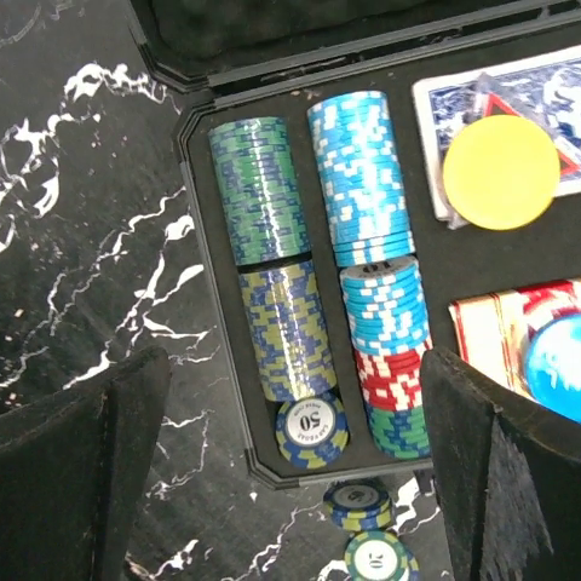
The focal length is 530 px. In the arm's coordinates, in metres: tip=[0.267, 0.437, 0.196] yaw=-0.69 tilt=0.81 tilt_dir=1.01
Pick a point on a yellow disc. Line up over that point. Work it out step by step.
Yellow disc: at (501, 164)
Spot straight below the gripper: (331, 312)
Offset right in the picture ≈ 0.078 m
Offset up in the picture ≈ 0.069 m
Picture right, in the arm's axes = (cos(yaw), sin(yaw)) = (cos(-0.69), sin(-0.69)) = (0.771, -0.637)
Picture up, in the arm's axes = (-sin(yaw), cos(yaw)) = (0.637, 0.771)
Move = offset right × picture right + offset up × picture up = 0.078 × (0.771, -0.637) + 0.069 × (0.637, 0.771) = (0.104, 0.004) m
New position = tip + move = (0.267, 0.437) + (0.104, 0.004) = (0.371, 0.441) m
Distance to move = √(0.104² + 0.004²) = 0.104 m
Lined up already (within 0.02 m)? 0.104 ≥ 0.02, so no
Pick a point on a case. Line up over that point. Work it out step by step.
Case: at (373, 51)
Spot straight below the gripper: (331, 312)
Offset right in the picture ≈ 0.021 m
Offset up in the picture ≈ 0.127 m
Picture right, in the arm's axes = (cos(yaw), sin(yaw)) = (cos(-0.69), sin(-0.69)) = (0.771, -0.637)
Picture up, in the arm's axes = (-sin(yaw), cos(yaw)) = (0.637, 0.771)
Move = offset right × picture right + offset up × picture up = 0.021 × (0.771, -0.637) + 0.127 × (0.637, 0.771) = (0.097, 0.085) m
New position = tip + move = (0.267, 0.437) + (0.097, 0.085) = (0.364, 0.522) m
Distance to move = √(0.097² + 0.085²) = 0.129 m
Lined up already (within 0.02 m)? 0.129 ≥ 0.02, so no
